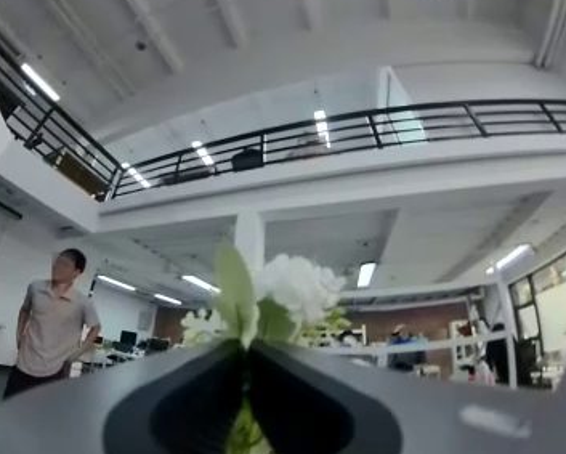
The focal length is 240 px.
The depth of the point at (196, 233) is 335.2 cm.
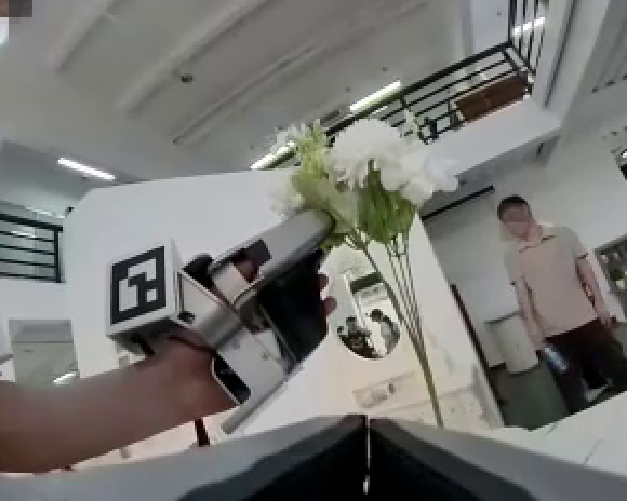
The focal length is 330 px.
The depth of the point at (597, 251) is 328.6 cm.
